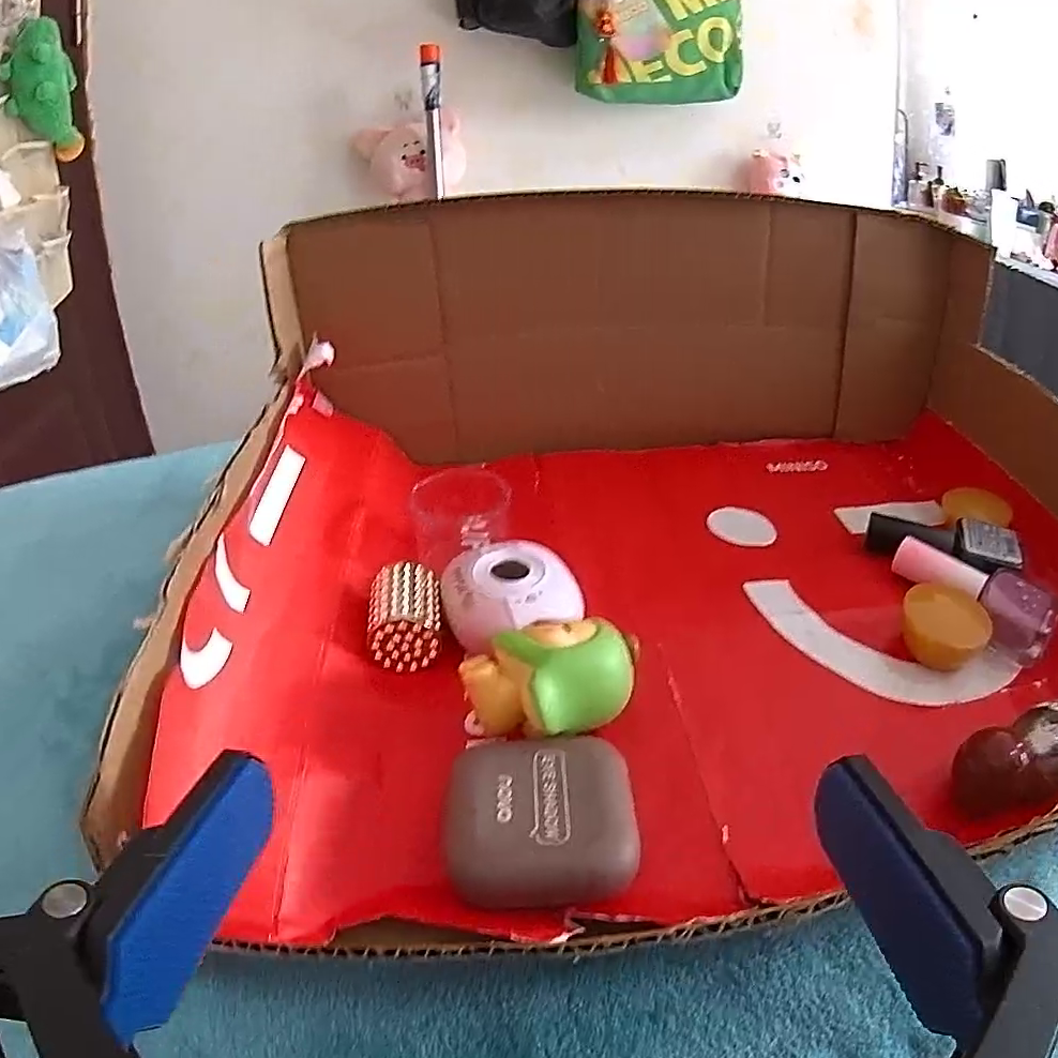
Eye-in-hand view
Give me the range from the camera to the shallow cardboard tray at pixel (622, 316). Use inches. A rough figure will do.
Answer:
12
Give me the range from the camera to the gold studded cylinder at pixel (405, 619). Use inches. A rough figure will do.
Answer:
8
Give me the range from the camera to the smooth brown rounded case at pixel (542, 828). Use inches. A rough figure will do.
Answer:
6
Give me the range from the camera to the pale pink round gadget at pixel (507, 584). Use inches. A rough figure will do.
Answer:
9
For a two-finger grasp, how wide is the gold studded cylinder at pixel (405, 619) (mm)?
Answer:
25
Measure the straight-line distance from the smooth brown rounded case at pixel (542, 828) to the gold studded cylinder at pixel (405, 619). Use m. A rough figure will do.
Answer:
0.09
